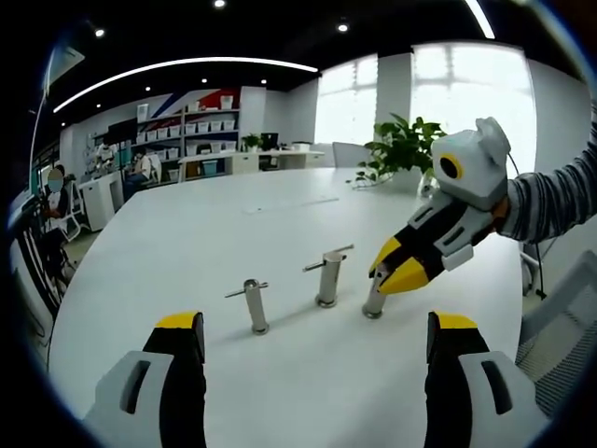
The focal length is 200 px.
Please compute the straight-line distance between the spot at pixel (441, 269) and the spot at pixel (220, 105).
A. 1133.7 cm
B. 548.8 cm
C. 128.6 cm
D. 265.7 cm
B. 548.8 cm
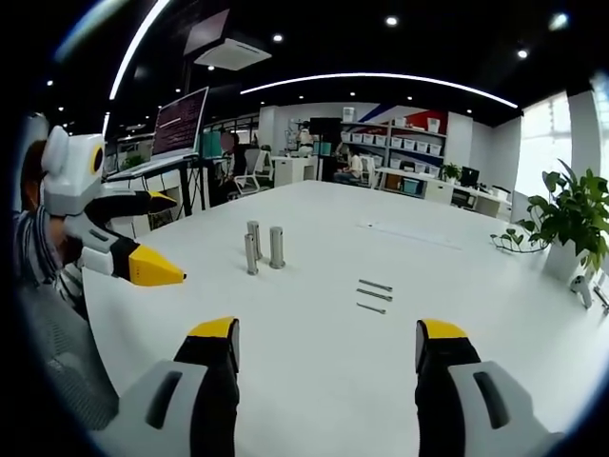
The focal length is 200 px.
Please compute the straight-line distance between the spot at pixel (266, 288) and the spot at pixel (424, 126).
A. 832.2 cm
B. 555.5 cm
B. 555.5 cm
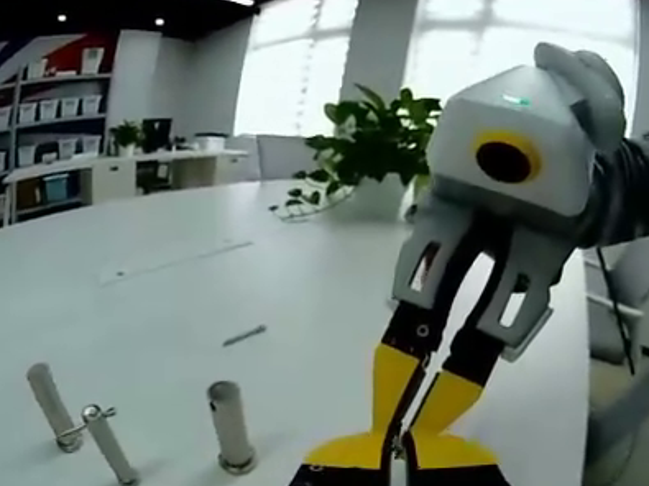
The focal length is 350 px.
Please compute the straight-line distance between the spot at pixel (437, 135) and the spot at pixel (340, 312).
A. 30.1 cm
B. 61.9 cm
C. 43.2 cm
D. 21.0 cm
A. 30.1 cm
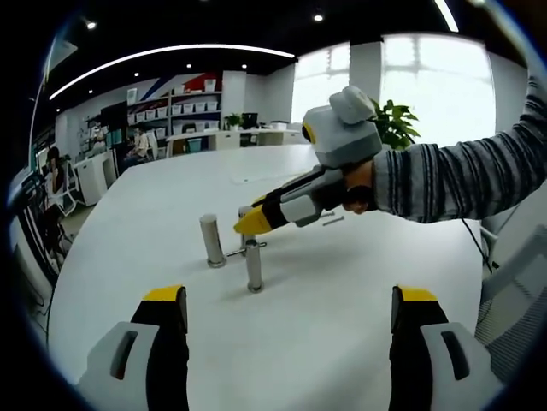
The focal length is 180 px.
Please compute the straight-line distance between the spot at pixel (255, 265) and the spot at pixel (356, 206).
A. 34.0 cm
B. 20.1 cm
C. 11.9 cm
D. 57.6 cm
C. 11.9 cm
